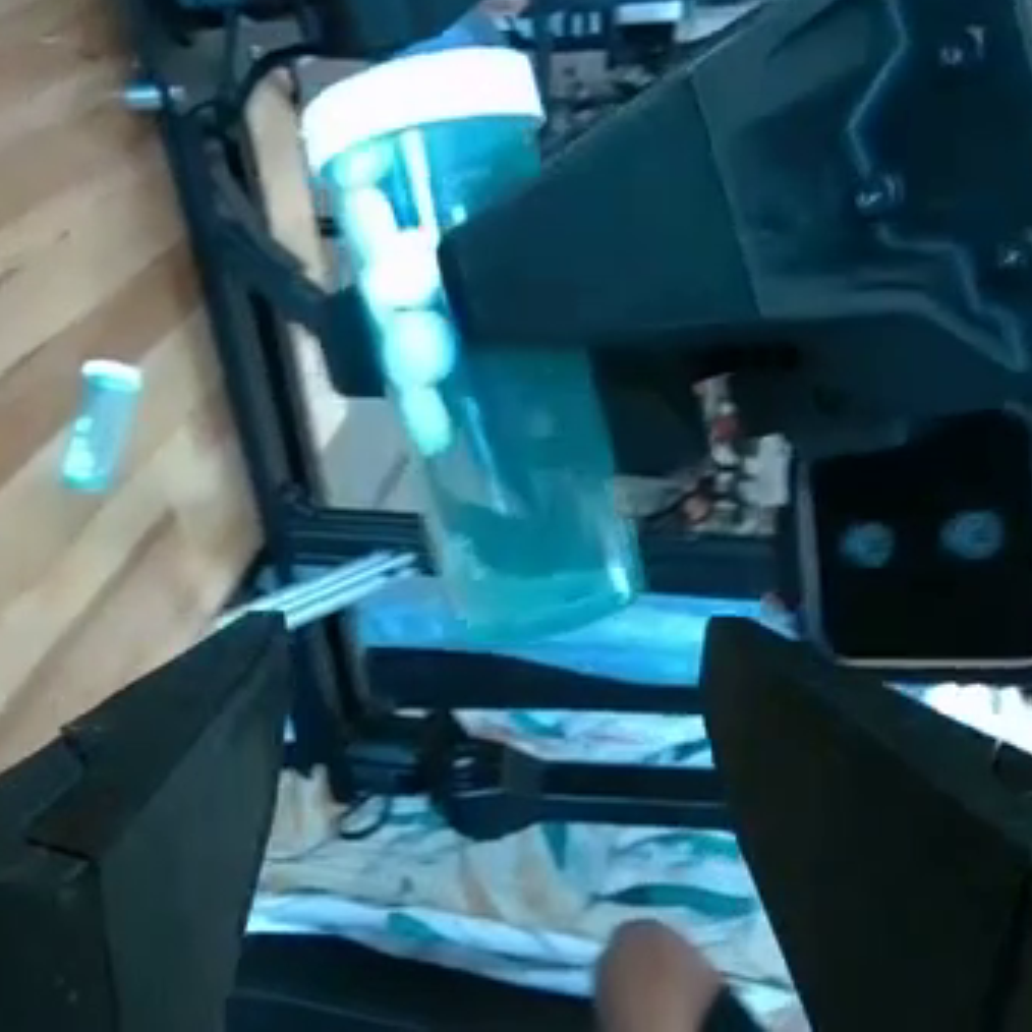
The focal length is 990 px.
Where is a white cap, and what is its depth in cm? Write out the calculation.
Position in the image: (456, 83)
Edge pixels: (302, 128), (533, 72)
Span in the image = sqrt((533 - 302)^2 + (128 - 72)^2) = 238 px
Physical span: about 3.5 cm
Depth = focal length * physical span / span in the image = 990 * 3.5 / 238 = 14.6 cm
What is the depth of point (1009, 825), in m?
0.062
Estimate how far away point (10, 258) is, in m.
0.443
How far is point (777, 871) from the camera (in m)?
0.089
